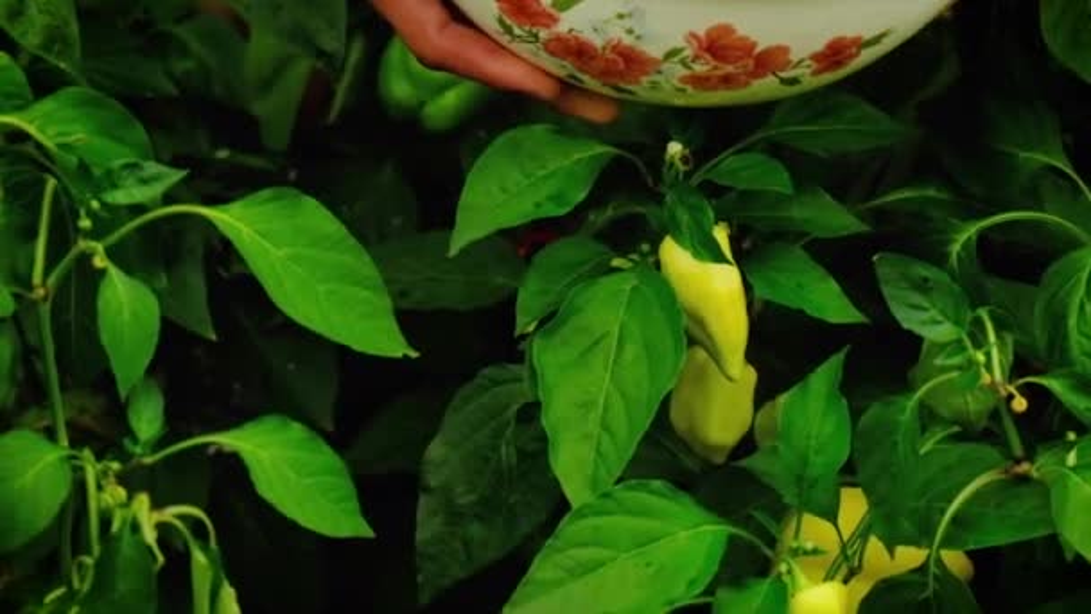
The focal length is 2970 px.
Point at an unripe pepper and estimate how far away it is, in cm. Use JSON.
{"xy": [711, 300], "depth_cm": 153.1}
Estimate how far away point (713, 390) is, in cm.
159.4
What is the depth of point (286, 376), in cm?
186.6
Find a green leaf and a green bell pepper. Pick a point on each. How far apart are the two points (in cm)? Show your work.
Green leaf: pixel (481, 482), depth: about 164.2 cm
Green bell pepper: pixel (426, 90), depth: about 180.0 cm
Gap in the image plane: about 23.0 cm
Depth gap = 180.0 - 164.2 = 15.8 cm
Straight-line distance = sqrt(gap in the image plane^2 + depth gap^2) = sqrt(23.0^2 + 15.8^2) = 27.9 cm
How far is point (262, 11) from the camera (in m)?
1.662
